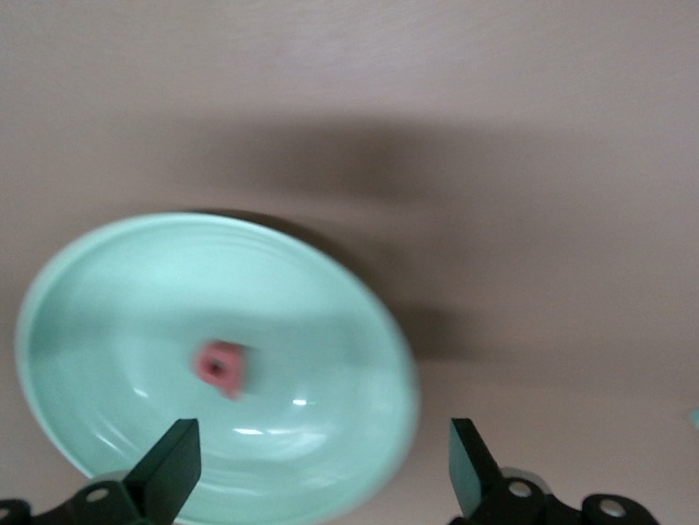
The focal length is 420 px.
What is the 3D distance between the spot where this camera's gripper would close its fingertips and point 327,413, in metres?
0.076

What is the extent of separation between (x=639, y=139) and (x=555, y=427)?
0.532 feet

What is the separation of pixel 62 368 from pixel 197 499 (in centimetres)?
10.9

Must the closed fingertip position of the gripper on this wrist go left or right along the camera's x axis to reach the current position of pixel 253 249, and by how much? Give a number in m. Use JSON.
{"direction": "left", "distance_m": 0.036}

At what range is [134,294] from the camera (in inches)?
8.36

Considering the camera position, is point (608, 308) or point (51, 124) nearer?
point (51, 124)

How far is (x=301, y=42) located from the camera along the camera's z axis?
173 millimetres

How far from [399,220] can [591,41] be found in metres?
0.107

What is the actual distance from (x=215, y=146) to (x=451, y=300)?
136 millimetres

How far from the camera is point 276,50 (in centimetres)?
17.5

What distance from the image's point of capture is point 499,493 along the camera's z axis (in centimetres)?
10.3

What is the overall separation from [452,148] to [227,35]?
0.348ft

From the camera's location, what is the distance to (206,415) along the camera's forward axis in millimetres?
241

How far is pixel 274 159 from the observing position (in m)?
0.192

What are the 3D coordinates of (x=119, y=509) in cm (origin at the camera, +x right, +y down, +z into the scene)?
(-5.4, 5.6, 9.7)

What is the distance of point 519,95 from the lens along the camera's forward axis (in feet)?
0.586

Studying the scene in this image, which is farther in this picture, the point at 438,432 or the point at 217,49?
the point at 438,432

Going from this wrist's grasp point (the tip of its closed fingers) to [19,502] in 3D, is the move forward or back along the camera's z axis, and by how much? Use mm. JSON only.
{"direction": "back", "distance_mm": 63}

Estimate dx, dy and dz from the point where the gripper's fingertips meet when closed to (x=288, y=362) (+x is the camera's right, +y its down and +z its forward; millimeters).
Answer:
(-24, -11, 62)

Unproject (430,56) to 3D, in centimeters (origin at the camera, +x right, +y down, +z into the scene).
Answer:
(3.2, -8.7, 17.4)

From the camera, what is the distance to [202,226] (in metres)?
0.184

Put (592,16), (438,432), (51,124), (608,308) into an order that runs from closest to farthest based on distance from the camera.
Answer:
(592,16)
(51,124)
(608,308)
(438,432)

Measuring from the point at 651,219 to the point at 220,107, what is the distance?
0.204m

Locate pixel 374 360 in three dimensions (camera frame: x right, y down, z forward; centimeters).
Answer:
(1.1, 4.7, 21.4)

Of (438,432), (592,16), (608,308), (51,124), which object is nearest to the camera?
(592,16)

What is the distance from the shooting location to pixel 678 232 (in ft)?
0.654
